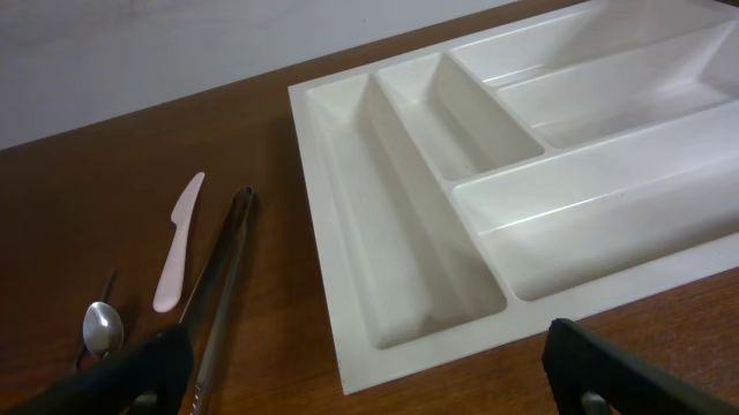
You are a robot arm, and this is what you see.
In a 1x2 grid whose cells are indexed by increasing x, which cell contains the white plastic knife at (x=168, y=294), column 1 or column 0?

column 0

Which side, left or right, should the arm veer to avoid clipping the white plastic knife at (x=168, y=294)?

right

